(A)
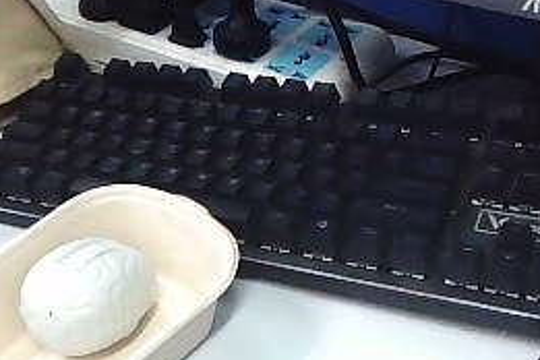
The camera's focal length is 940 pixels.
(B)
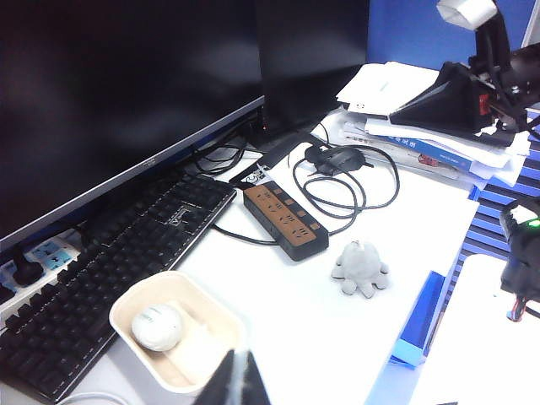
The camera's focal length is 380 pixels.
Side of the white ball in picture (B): left.
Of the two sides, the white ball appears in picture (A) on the left.
